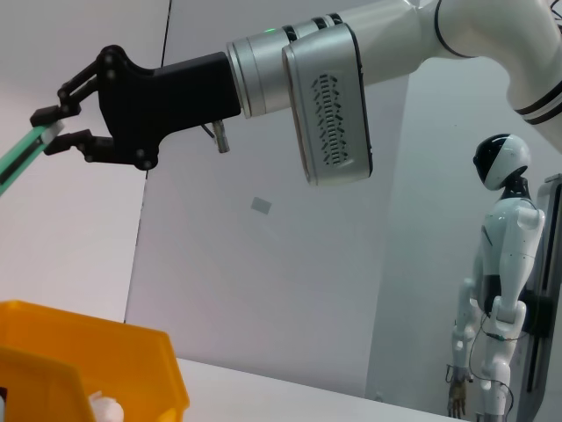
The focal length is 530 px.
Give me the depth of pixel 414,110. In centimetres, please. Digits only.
243.3
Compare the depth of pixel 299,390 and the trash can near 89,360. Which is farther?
pixel 299,390
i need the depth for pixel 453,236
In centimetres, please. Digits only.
244.4
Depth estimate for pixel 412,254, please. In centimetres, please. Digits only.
247.9
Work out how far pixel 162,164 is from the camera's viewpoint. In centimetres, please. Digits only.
87.2
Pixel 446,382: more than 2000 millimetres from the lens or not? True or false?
true
